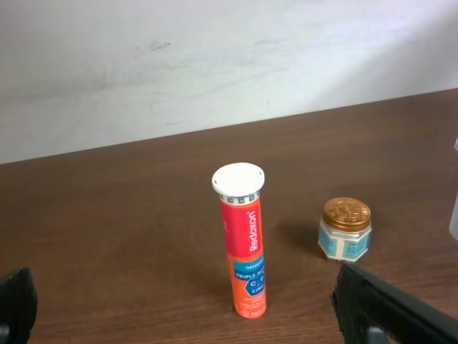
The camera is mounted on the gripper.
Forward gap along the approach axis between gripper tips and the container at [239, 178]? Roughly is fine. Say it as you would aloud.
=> Eleven centimetres
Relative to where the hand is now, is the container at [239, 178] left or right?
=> Right
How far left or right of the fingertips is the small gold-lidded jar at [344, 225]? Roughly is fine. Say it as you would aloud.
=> Fourteen centimetres to the right
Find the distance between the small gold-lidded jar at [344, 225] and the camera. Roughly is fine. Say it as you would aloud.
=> Twenty-seven centimetres
